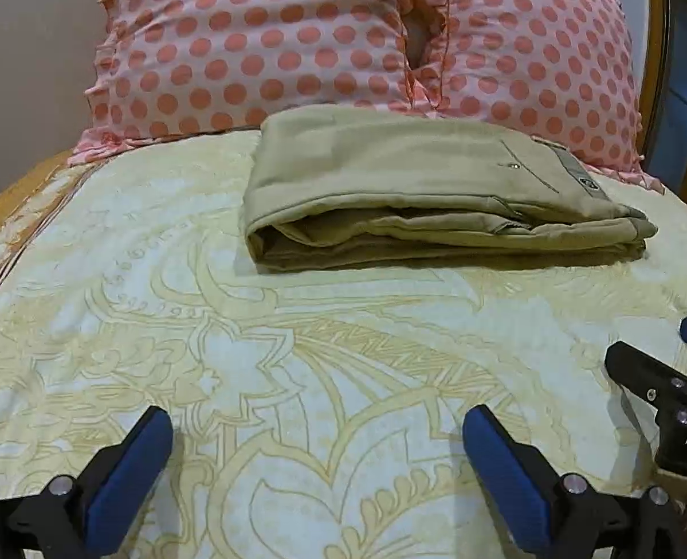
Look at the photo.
(1) Please tell me the depth of the khaki pants at (424, 192) as seen from the camera.
Solution: 6.9 inches
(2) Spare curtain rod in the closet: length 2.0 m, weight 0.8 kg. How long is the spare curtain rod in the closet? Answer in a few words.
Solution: 2.0 m
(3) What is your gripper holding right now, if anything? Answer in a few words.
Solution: Nothing, it's empty
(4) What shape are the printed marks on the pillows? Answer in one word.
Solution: Round
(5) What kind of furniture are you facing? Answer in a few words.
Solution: A bed
